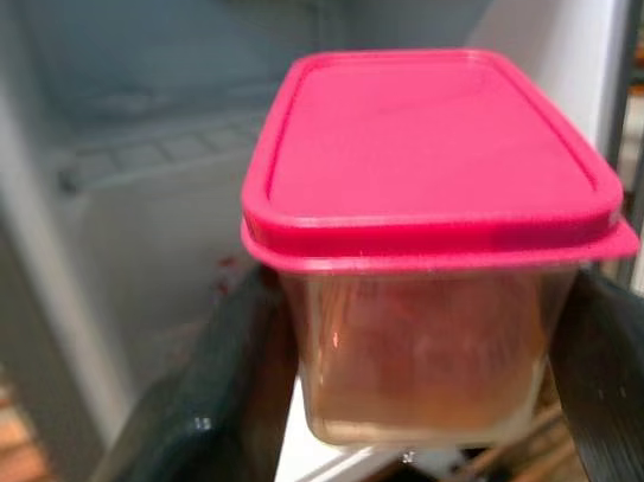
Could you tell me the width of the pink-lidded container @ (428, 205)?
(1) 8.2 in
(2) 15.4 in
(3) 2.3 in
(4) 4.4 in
(3) 2.3 in
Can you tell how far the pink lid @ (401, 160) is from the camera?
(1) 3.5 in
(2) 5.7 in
(1) 3.5 in
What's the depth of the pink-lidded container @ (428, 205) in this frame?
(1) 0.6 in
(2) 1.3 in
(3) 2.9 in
(3) 2.9 in
